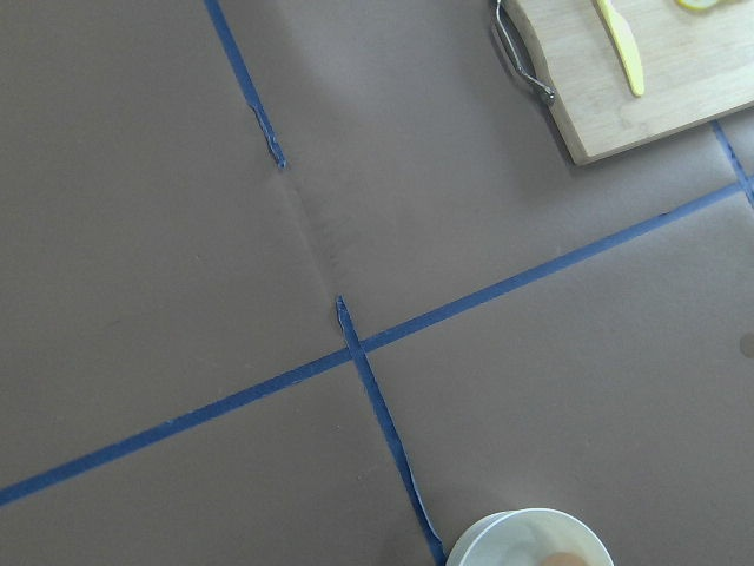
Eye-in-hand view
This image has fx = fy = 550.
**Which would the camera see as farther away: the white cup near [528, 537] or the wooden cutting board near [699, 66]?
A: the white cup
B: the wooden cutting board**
B

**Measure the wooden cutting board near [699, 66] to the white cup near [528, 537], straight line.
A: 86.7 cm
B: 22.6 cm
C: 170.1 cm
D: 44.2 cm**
D

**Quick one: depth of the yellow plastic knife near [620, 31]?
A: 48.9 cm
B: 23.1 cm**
A

